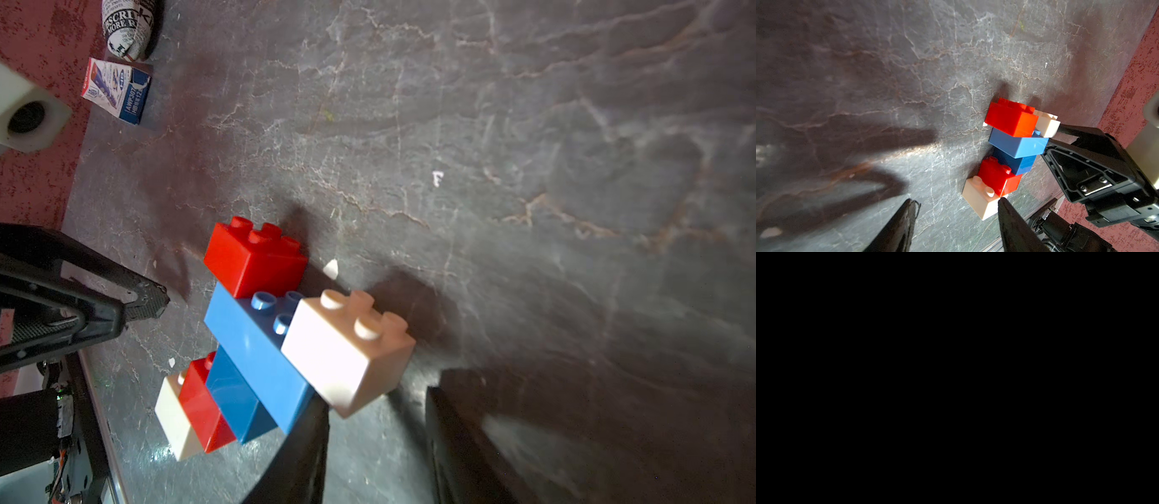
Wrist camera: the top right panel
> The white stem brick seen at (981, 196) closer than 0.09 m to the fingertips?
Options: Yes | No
Yes
